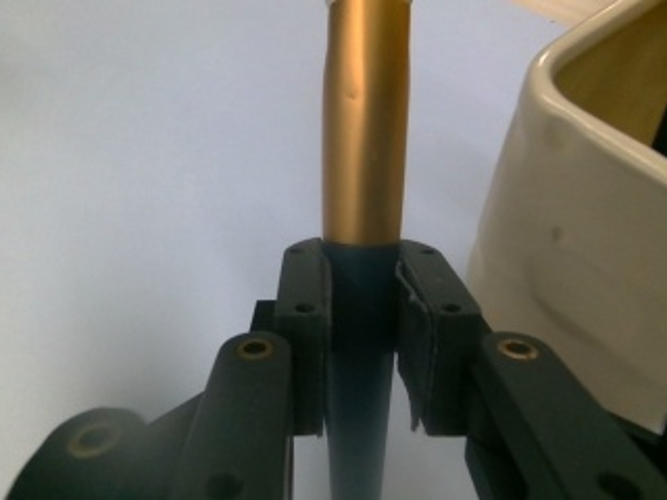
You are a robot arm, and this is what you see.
Of point (x=632, y=182) and point (x=119, y=390), the lower depth value goes to point (x=632, y=182).
In this image, the depth of point (x=661, y=176) is roughly 9 centimeters.
Point (x=474, y=138) and point (x=119, y=390) are 21 centimeters apart.
